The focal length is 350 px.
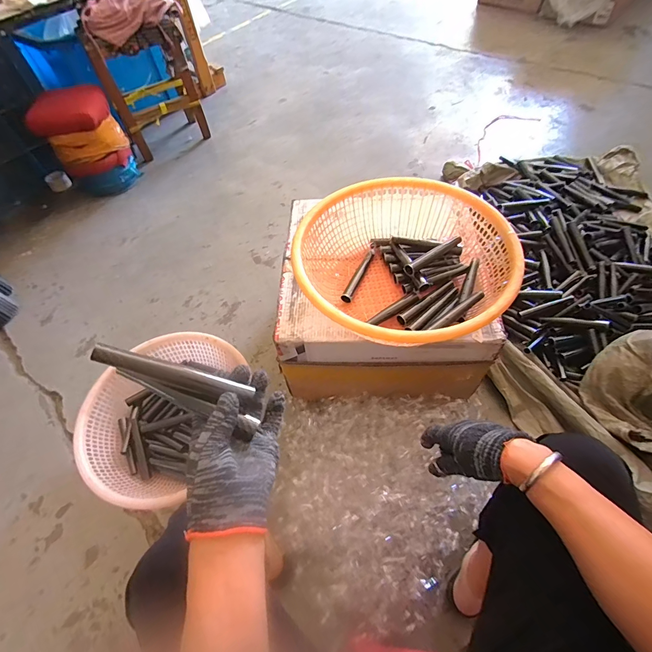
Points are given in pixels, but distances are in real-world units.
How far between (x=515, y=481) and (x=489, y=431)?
0.063m

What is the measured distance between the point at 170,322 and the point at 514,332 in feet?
3.293

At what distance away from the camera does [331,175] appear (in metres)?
1.430

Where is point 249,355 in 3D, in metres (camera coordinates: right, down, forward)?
(-0.219, 0.085, 1.018)

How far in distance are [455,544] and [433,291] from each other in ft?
1.674

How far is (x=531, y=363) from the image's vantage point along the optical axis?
891 mm

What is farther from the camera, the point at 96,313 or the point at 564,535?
the point at 96,313

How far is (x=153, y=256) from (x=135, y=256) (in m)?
0.070

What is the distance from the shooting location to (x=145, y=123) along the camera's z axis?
144.5cm

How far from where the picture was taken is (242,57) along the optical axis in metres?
2.110

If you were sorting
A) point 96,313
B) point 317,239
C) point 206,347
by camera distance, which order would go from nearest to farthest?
point 317,239 < point 206,347 < point 96,313

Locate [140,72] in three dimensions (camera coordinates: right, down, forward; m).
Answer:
(-0.798, -1.087, 1.515)

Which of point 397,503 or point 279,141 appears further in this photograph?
point 279,141

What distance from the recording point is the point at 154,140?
4.963ft

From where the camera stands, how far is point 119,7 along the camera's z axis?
1.173 meters

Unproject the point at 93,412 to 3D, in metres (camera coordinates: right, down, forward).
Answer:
(-0.549, 0.205, 0.831)

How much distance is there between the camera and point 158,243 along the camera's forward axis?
1.287m

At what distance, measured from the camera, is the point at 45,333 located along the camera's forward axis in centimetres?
109.6

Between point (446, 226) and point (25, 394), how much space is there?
1.197 metres

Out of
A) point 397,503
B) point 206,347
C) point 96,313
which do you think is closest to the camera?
point 397,503

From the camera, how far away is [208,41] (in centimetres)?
224.8

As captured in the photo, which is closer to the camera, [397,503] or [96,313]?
[397,503]

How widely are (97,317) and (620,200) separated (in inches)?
70.87
